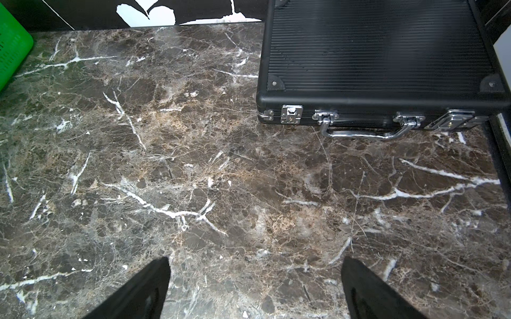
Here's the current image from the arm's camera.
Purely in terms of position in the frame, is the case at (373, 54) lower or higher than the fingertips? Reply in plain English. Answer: The case at (373, 54) is higher in the frame.
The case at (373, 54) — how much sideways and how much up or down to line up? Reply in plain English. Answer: 6.4 inches to the right and 4.0 inches up, then it's aligned.
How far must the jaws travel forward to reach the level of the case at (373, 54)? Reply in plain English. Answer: About 8.6 inches.
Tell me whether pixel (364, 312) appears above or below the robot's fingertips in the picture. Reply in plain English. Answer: In the picture, pixel (364, 312) is below the robot's fingertips.
